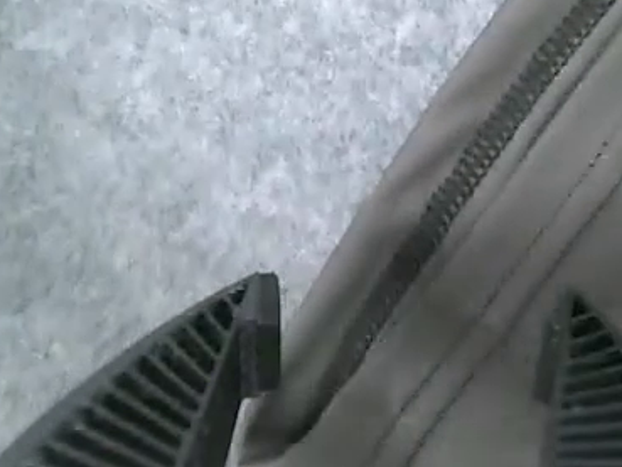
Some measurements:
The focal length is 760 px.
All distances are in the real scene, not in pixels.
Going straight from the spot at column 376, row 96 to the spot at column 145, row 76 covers 5 cm.
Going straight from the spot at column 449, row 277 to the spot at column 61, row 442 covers 7 cm.
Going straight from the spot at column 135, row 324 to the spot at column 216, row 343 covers 6 cm.
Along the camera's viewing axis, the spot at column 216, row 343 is 12 cm out.
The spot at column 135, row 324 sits 17 cm from the camera.
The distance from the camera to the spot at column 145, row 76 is 17 cm.
